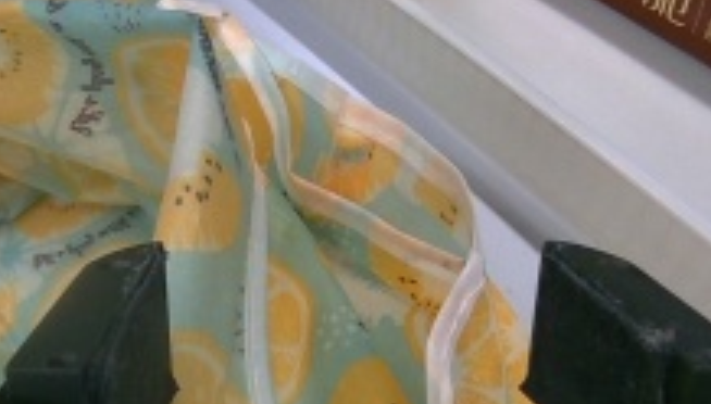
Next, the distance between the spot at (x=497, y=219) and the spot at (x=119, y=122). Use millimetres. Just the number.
113
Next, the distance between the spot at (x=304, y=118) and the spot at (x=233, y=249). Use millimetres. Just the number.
74
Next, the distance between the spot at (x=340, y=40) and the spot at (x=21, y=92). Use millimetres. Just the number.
126
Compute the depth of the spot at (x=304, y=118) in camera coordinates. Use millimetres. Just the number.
200
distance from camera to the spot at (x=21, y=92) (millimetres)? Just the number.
183
